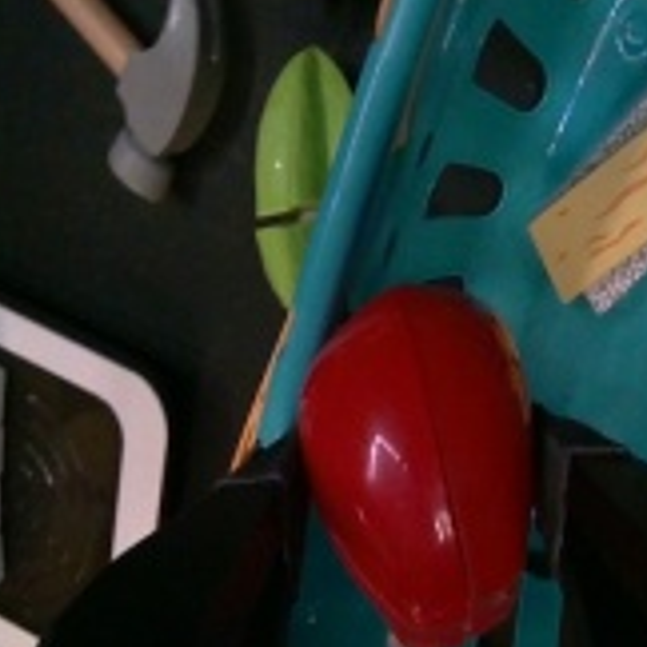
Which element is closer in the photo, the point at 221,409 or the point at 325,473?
the point at 325,473

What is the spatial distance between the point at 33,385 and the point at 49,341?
0.091 ft

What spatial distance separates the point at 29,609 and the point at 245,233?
7.66 inches

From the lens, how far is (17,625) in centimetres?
34.4

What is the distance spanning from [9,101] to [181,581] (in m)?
0.28

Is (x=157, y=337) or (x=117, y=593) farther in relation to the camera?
(x=157, y=337)

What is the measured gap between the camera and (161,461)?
284 millimetres

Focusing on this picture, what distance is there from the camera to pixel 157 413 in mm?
278

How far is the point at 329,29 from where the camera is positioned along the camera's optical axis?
10.01 inches

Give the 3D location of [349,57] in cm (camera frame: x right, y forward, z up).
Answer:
(1.1, 25.3, 7.9)

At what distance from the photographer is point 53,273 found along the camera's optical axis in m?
0.32

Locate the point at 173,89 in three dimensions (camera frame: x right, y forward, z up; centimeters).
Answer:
(-5.8, 25.6, 6.8)

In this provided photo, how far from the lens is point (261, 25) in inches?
10.36

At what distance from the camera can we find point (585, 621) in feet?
0.36

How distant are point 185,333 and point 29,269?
8.6cm

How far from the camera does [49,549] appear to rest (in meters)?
0.33

